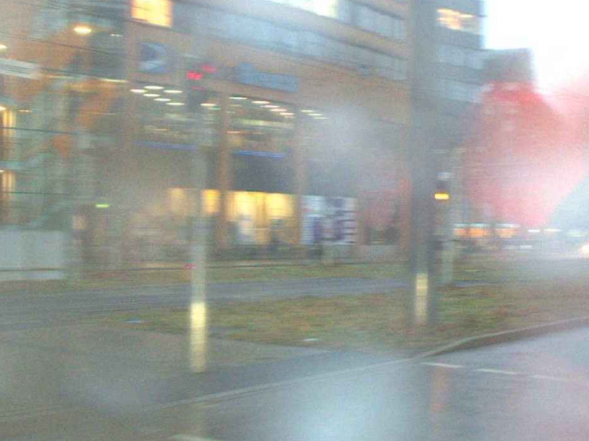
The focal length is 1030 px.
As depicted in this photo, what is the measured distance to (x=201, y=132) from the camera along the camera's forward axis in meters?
10.7

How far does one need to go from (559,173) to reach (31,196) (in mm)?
67551

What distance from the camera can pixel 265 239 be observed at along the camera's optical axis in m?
71.1

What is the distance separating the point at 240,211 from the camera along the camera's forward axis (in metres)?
69.3

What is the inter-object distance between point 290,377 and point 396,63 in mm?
18443

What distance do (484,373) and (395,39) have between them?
17.9 m

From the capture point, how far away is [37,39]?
1366cm

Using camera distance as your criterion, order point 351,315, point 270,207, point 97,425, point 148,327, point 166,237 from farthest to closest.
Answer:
point 270,207, point 166,237, point 351,315, point 148,327, point 97,425

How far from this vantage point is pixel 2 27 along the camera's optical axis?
13.5 metres

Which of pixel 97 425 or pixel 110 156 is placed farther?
pixel 110 156

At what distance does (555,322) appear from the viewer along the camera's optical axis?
1585 cm

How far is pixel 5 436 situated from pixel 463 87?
22019 mm

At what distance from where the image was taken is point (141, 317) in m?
17.7

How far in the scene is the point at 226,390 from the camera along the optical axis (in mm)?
9712

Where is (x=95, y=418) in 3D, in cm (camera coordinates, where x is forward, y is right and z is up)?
(804, -155, -147)

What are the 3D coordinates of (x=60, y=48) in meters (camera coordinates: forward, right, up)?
(13.82, -3.11, 2.19)

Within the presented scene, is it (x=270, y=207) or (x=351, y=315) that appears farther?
(x=270, y=207)

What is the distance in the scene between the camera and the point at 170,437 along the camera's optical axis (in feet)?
24.8

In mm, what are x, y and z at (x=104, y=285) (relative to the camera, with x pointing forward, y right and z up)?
(28970, -5327, -1728)

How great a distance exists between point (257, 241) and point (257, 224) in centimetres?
112

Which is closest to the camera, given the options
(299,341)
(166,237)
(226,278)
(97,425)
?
(97,425)

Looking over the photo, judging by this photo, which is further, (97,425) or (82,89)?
(82,89)

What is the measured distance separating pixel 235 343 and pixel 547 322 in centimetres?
529
